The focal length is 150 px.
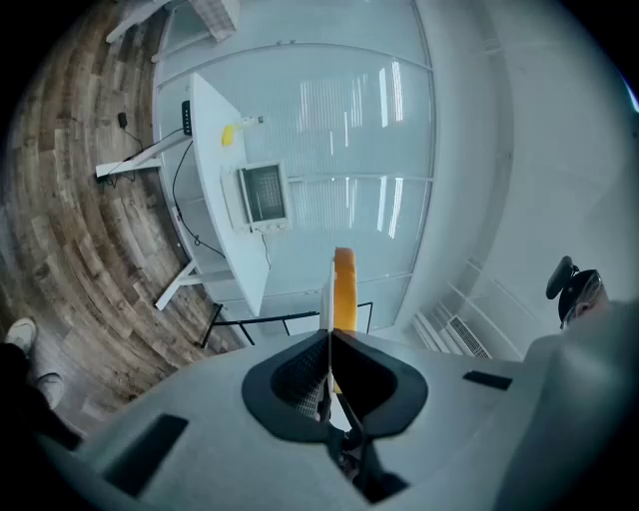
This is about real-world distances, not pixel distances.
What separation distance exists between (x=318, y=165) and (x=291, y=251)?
2.432 feet

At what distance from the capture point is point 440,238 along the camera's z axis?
146.6 cm

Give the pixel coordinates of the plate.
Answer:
(326, 289)

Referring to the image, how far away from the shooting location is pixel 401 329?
7.432ft

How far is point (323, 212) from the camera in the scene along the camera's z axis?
1200 millimetres

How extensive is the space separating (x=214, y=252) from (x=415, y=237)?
1.995m

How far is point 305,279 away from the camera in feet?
4.889

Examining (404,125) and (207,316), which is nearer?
(404,125)

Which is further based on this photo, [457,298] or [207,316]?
[457,298]

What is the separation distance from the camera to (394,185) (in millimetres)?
1160

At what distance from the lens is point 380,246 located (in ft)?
4.711

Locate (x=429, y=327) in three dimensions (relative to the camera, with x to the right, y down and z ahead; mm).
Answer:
(1609, 1094, 1870)

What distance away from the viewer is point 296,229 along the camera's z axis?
4.043ft

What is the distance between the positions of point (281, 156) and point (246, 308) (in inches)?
59.46

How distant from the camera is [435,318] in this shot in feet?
6.960

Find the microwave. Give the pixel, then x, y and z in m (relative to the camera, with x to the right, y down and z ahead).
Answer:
(262, 195), at (-0.449, -0.445, 1.015)

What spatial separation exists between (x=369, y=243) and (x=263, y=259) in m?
0.967

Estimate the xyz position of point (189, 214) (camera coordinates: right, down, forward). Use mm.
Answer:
(-1141, -355, 1007)

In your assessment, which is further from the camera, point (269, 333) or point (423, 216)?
point (269, 333)
